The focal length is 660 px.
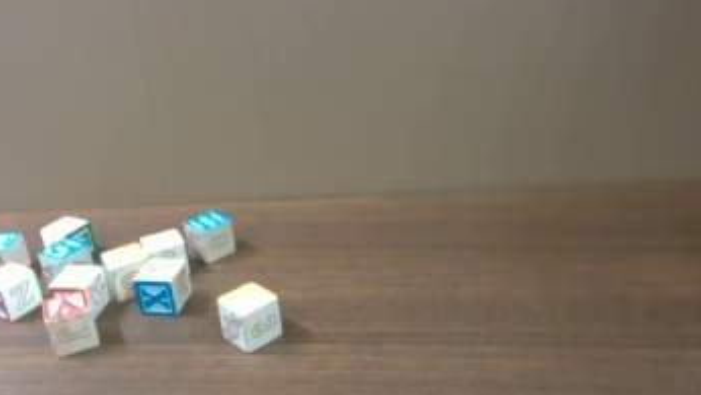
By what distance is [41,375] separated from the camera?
15.89 inches

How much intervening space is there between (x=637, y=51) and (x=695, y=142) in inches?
4.12

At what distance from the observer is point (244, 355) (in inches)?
16.14

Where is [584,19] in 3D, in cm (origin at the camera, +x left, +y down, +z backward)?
(-19.3, -14.7, -55.9)

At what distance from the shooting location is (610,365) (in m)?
0.385

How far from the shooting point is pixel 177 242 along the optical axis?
0.498 metres

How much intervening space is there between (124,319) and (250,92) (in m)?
0.240

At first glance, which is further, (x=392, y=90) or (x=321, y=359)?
(x=392, y=90)

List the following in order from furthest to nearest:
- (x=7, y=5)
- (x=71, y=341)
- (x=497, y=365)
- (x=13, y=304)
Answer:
1. (x=7, y=5)
2. (x=13, y=304)
3. (x=71, y=341)
4. (x=497, y=365)

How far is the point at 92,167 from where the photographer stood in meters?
0.637

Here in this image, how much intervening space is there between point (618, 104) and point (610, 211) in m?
0.097

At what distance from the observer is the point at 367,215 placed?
58.9 cm

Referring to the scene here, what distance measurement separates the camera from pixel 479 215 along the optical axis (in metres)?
0.575

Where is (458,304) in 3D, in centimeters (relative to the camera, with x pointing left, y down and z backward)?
(-7.3, 7.3, -45.0)

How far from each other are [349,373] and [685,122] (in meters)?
0.396

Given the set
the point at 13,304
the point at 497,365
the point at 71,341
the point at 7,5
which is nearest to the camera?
the point at 497,365

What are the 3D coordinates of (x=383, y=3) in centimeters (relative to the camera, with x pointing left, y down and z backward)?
(-2.7, -16.3, -55.9)

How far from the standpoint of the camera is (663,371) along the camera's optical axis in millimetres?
377

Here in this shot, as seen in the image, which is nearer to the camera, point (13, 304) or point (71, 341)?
point (71, 341)

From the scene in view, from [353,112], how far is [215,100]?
0.127 m

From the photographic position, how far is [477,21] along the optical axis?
22.14 inches

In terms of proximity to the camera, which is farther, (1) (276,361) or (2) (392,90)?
(2) (392,90)

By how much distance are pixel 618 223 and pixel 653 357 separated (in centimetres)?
17.5
